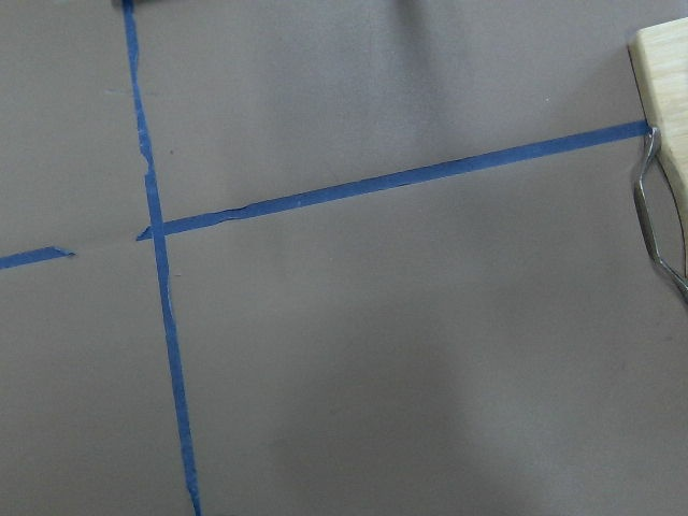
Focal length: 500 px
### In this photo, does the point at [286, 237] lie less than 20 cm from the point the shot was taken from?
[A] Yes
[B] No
B

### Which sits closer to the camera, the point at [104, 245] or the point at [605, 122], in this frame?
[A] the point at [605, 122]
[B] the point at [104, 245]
A

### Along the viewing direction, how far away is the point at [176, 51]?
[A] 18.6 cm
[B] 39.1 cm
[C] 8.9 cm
B

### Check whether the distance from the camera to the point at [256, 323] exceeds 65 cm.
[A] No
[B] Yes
A

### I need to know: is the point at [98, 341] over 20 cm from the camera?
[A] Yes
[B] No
A

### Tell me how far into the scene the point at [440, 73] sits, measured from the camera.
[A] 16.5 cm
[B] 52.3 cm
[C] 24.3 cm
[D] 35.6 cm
D

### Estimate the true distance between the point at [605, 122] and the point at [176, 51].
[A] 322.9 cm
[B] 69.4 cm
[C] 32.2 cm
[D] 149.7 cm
C

